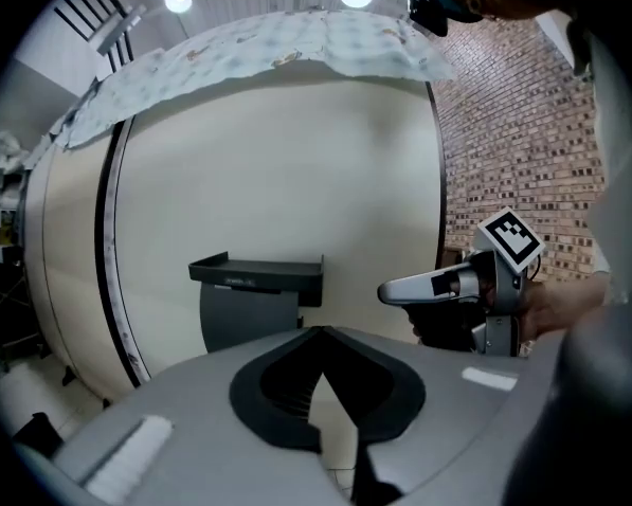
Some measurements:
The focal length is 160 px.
From where the picture was taken, the spot at (361, 268) is about 11 in away.
From the viewpoint of this photo, the spot at (420, 140) is 9 in away.
The holder located at (259, 290) has a depth from the camera of 7 in.
Relative to the camera, the spot at (215, 223) sits at a depth of 11 in.
